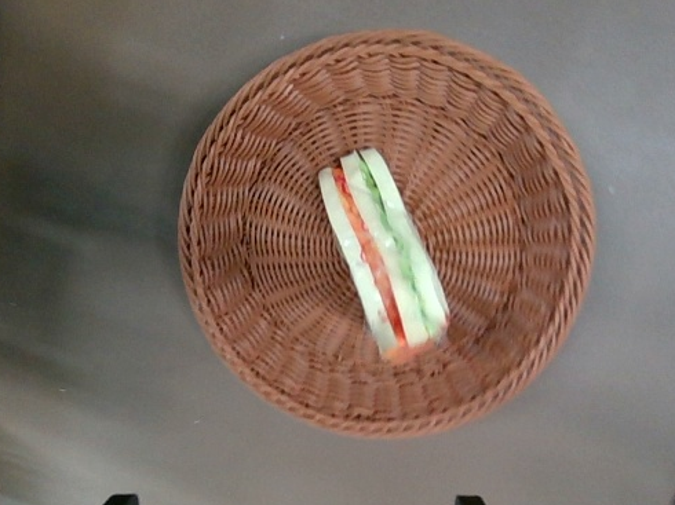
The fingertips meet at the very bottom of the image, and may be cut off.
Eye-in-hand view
Q: sideways offset the sandwich vs gripper
A: right by 3.9 centimeters
Q: How much left-right adjustment before the fingers are lined up with the round reddish-brown basket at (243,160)?
A: left by 5.9 centimeters
Q: What vertical jog, in the gripper's frame, puts the fingertips in line with the round reddish-brown basket?
A: up by 13.8 centimeters
Q: Based on the hand-eye camera, up or down to aim at the sandwich?
A: up
Q: How far is it, along the gripper's heading, from the fingertips to the sandwich?
A: approximately 19.3 centimeters
